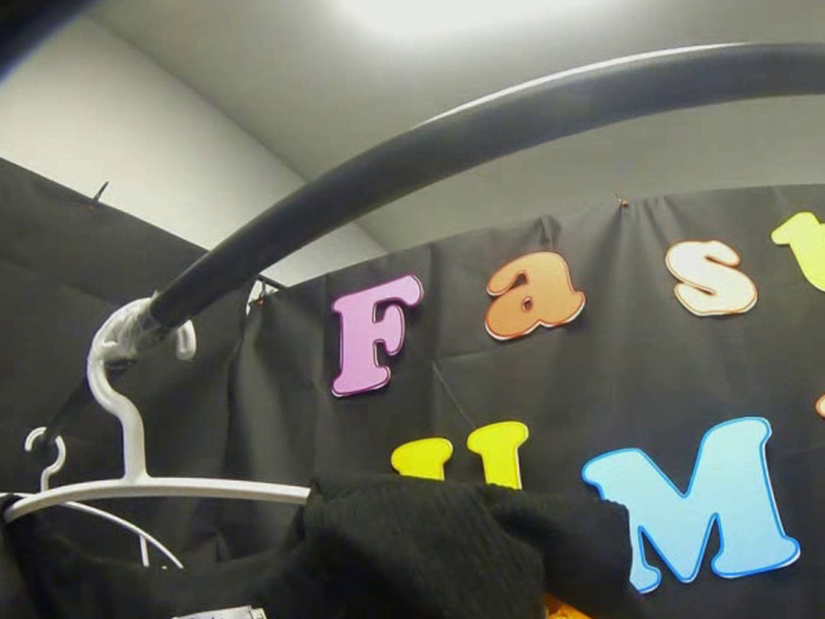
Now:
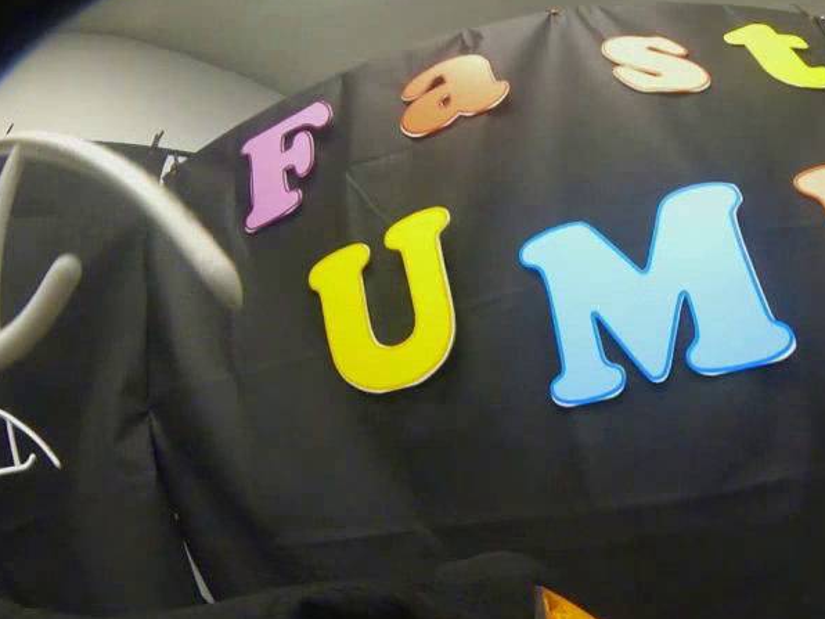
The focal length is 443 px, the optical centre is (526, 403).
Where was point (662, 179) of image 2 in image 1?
[707, 409]
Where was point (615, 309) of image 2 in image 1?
[657, 525]
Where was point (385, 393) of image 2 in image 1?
hidden
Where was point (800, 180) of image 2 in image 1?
[822, 404]
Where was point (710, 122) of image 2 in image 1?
[753, 344]
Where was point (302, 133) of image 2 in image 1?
[394, 307]
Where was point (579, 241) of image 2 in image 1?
[633, 466]
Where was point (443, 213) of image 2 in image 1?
[522, 429]
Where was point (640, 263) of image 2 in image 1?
[682, 489]
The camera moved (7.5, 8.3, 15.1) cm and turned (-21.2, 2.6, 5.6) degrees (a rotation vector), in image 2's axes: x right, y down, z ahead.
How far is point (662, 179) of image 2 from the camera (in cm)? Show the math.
Same point in image 1: (707, 409)
Lens distortion: too large to triangulate
Estimated depth ≈ 55.6 cm
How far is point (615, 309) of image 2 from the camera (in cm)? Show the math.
Same point in image 1: (657, 525)
Lens distortion: too large to triangulate
Estimated depth ≈ 58.7 cm
